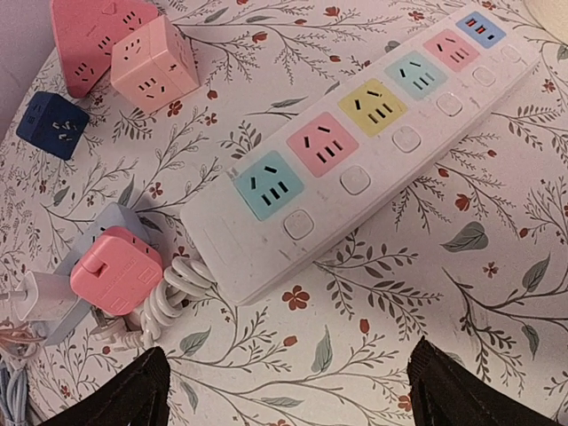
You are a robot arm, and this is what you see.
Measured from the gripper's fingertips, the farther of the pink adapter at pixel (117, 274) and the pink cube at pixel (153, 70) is the pink cube.
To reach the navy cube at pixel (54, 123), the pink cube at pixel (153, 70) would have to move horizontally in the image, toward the left.
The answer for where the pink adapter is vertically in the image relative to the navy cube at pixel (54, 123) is down.
